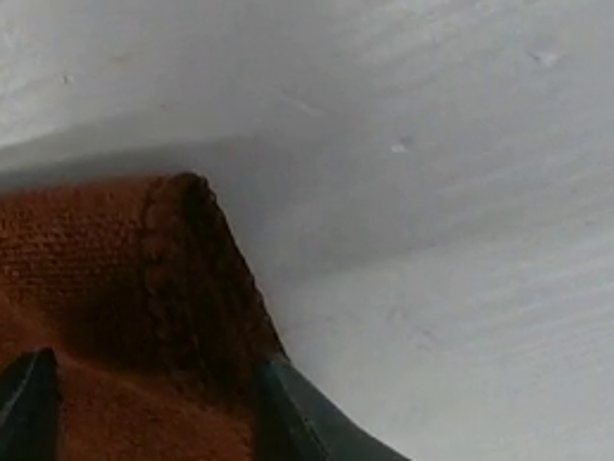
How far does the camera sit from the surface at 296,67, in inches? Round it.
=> ~6 in.
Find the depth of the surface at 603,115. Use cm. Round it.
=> ~15 cm.
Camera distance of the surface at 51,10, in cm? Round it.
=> ~14 cm.
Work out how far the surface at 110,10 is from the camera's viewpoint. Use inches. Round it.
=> ~5 in.
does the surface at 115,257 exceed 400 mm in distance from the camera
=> Nope.
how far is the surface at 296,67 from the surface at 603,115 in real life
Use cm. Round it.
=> ~5 cm.
